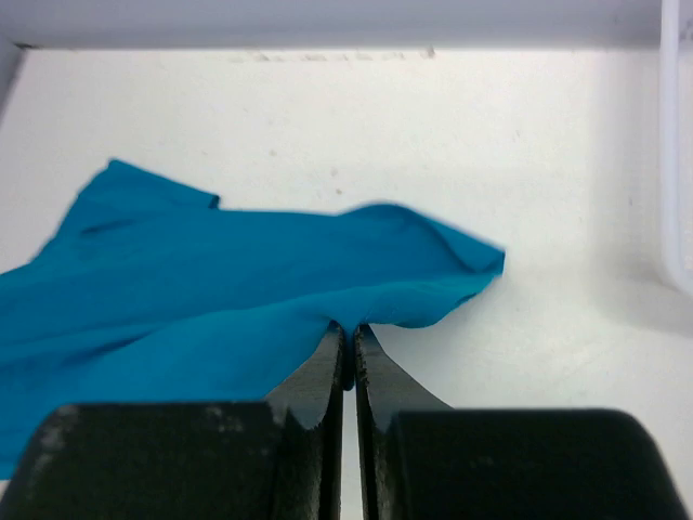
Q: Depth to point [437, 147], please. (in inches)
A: 20.2
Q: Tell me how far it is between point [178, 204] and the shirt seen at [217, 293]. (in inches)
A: 6.1
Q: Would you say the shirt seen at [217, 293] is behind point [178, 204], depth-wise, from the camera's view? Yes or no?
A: no
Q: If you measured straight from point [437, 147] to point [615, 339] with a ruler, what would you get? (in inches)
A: 11.2
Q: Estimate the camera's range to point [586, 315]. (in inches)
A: 17.1
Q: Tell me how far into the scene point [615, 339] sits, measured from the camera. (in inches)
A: 16.7
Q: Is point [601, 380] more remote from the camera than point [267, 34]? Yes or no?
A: no
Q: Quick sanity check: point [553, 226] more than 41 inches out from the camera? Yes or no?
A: no
